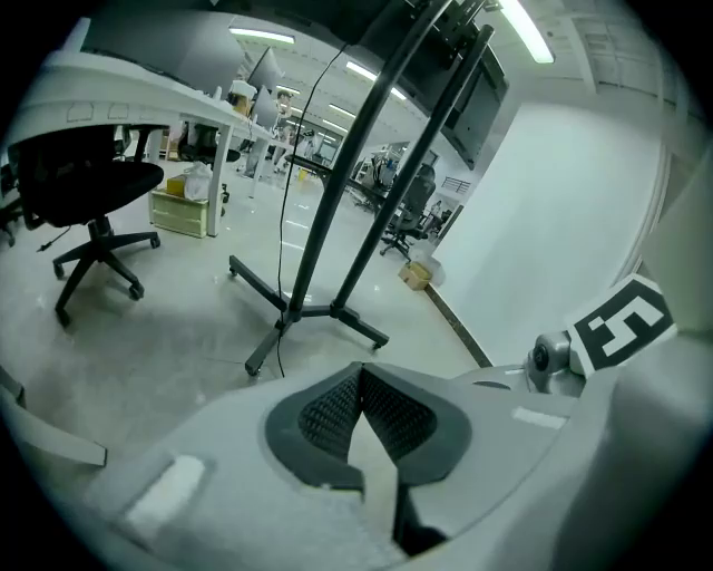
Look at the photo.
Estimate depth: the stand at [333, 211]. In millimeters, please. 437 mm
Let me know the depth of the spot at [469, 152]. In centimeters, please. 55.4 cm
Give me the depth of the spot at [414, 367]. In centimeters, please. 79.1 cm
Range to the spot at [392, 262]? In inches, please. 75.9 in
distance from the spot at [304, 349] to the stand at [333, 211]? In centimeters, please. 51.9 cm
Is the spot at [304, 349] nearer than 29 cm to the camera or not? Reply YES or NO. NO
